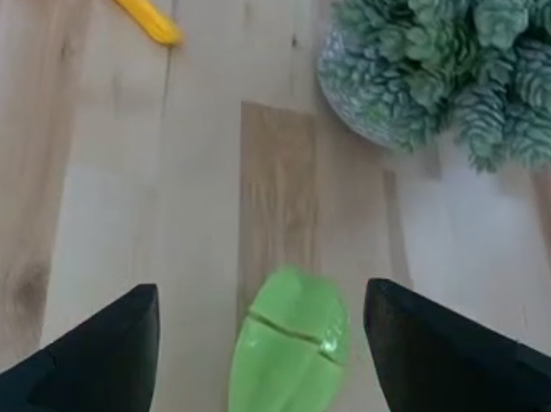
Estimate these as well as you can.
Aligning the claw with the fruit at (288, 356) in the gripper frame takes 2.1 centimeters right and 7.2 centimeters down.
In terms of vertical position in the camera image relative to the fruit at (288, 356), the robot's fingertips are further up.
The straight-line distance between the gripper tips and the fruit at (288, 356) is 11.1 centimeters.
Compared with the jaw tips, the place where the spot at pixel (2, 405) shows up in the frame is lower.
